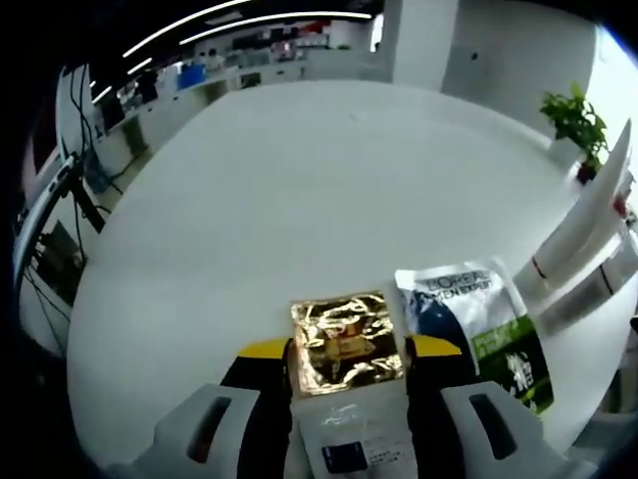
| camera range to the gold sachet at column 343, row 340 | 124 mm |
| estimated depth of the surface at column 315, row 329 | 130 mm |
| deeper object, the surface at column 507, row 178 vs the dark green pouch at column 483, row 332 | The surface at column 507, row 178 |
